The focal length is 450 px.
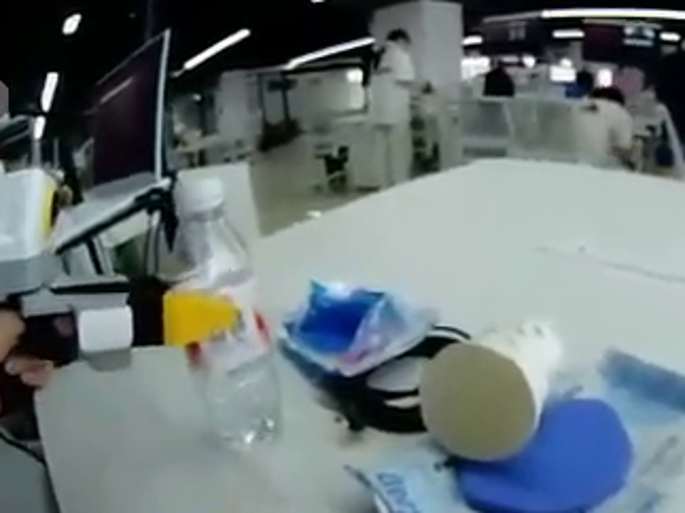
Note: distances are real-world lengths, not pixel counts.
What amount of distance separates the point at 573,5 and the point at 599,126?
12.630ft

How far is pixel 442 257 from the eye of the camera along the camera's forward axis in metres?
0.553

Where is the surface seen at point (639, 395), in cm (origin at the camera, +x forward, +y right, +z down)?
(23.5, 19.0, 8.8)

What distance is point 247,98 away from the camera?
18.684 feet

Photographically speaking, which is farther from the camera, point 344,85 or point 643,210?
point 344,85

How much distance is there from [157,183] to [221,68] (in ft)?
18.544

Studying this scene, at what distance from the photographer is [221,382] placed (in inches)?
10.71

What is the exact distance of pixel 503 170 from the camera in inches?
39.48

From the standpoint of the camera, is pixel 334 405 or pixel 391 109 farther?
pixel 391 109

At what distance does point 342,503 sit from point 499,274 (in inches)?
12.70

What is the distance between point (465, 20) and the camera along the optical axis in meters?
5.533

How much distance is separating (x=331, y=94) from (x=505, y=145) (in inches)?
134.22

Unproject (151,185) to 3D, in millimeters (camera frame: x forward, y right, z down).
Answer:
(668, -311, -119)

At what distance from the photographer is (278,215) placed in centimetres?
426.3

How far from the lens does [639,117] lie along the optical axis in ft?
7.725

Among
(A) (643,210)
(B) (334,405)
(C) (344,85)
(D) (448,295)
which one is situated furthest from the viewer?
(C) (344,85)

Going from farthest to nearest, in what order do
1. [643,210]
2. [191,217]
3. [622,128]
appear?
[622,128]
[643,210]
[191,217]

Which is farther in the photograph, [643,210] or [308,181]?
[308,181]

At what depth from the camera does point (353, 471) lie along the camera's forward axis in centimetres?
21.8

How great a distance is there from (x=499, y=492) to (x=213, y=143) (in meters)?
5.962

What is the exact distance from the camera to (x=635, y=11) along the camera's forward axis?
4208mm

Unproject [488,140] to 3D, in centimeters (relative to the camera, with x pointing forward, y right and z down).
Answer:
(304.8, 99.6, -85.4)

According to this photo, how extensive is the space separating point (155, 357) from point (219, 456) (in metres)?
0.210
